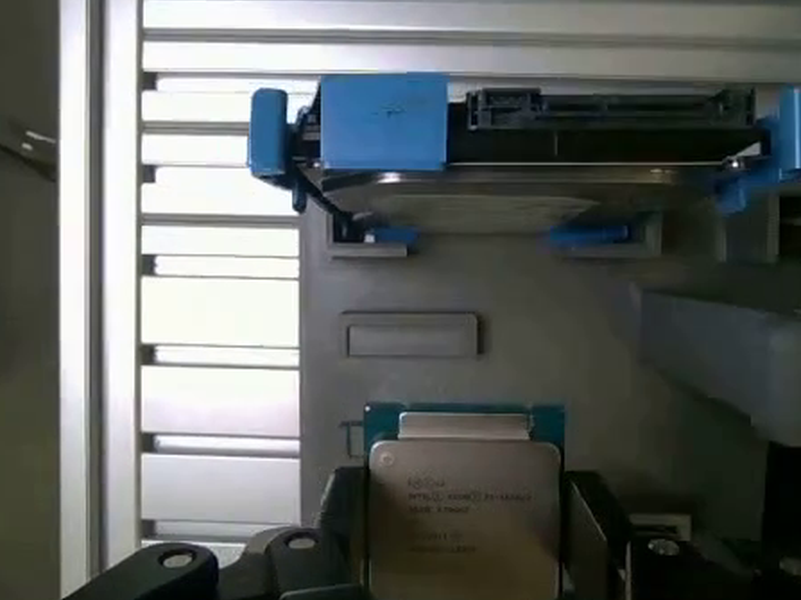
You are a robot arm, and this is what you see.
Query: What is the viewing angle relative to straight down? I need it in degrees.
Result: 4
